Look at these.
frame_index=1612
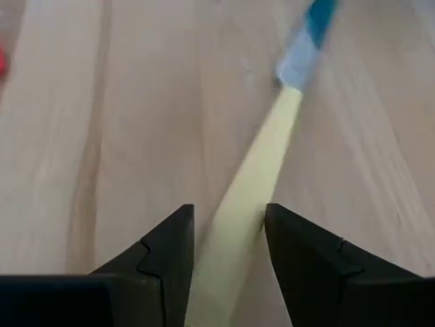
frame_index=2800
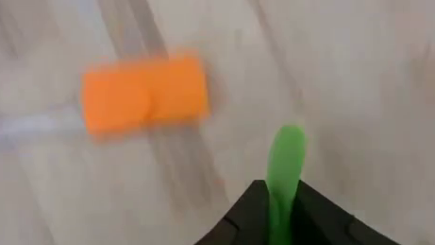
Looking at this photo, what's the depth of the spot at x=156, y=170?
~148 mm
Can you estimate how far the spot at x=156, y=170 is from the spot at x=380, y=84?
~108 mm
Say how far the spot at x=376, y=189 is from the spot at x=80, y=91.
~145 mm
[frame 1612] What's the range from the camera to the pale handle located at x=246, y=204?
~120 mm
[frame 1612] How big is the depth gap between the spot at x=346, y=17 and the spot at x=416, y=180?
~44 mm
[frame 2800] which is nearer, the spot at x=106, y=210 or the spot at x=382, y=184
the spot at x=382, y=184
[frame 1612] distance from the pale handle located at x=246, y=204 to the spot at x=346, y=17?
~139 mm
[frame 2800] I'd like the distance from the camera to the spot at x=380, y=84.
~123 mm
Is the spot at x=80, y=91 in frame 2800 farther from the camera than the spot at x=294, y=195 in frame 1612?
yes
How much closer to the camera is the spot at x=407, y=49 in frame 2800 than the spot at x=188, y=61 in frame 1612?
32 mm
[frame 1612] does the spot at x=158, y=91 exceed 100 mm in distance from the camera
yes
